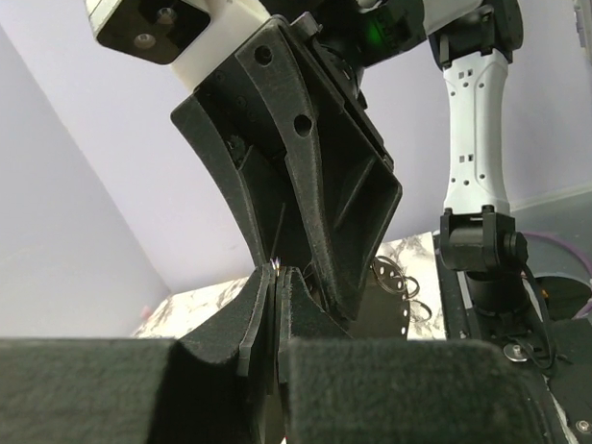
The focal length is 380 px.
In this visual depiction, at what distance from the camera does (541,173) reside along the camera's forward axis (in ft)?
2.239

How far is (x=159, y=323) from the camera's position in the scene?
2.940 ft

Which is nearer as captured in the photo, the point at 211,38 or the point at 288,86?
the point at 288,86

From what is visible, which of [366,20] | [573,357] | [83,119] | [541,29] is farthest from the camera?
[83,119]

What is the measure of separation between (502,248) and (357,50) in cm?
28.5

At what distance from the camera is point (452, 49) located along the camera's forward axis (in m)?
0.460

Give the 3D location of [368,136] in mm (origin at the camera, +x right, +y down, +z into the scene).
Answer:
(37, -43, 192)

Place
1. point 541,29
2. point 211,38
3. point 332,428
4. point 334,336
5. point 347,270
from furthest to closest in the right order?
point 541,29 > point 211,38 > point 347,270 > point 334,336 > point 332,428

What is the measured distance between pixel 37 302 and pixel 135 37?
74.5 cm

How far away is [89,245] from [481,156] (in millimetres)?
823

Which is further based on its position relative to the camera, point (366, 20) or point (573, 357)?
point (573, 357)

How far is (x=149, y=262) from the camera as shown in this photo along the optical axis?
3.338 ft

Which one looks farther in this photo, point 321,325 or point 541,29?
point 541,29

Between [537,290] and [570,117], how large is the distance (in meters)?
0.348

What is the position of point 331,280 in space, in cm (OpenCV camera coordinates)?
(1.4, 2.3, 14.7)

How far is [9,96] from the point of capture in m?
0.780

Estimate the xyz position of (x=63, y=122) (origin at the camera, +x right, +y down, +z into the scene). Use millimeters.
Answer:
(-551, -236, 889)

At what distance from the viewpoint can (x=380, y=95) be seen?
0.705m

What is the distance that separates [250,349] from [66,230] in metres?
0.899

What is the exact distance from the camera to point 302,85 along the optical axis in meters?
0.155

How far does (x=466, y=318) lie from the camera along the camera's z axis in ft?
1.678

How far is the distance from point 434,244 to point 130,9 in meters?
0.657

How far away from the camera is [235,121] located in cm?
18.9
